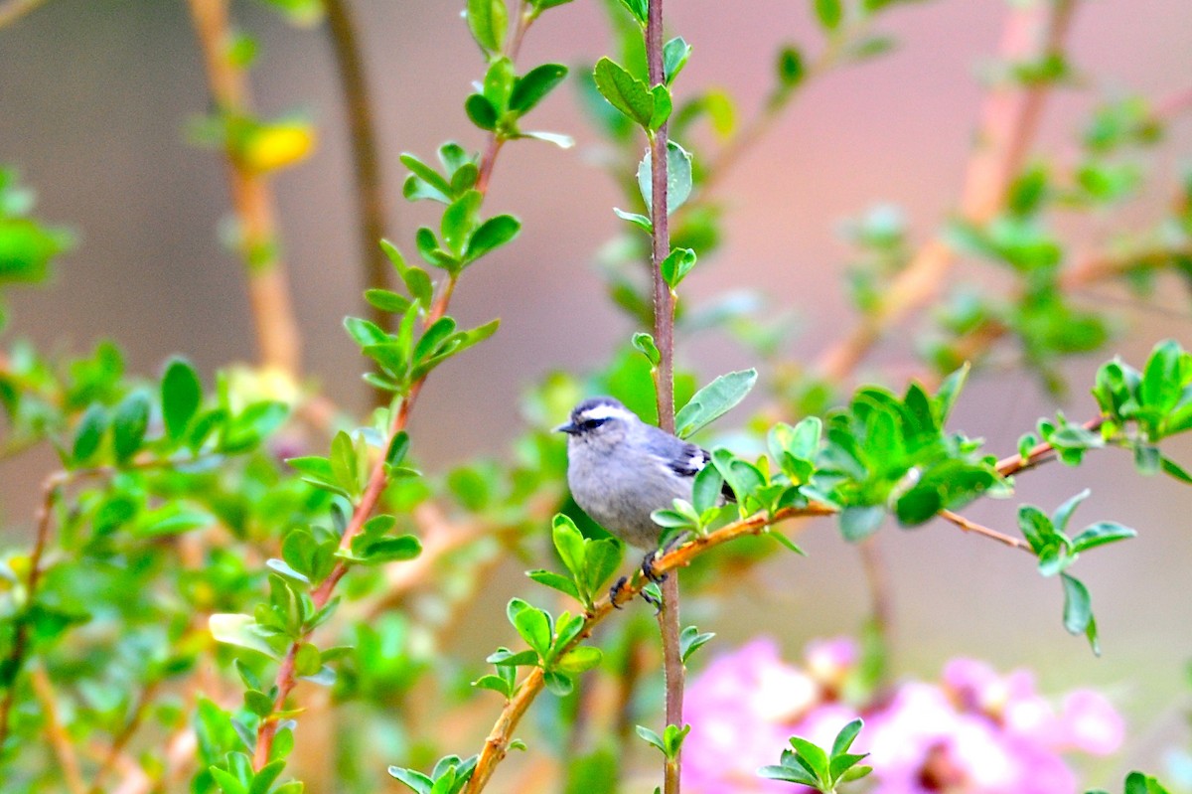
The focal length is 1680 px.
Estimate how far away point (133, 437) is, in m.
0.566
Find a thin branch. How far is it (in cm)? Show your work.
Pixel: (370, 489)
Edge pixels: (262, 763), (524, 18)
Span in the image = sqrt((524 - 262)**2 + (763 - 18)**2) = 790 px
Actual span ~ 22.3 cm
Depth = focal length * actual span / span in the image = 1680 * 22.3 / 790 = 47.4 cm
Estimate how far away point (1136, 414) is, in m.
0.454
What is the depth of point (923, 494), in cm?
42.6
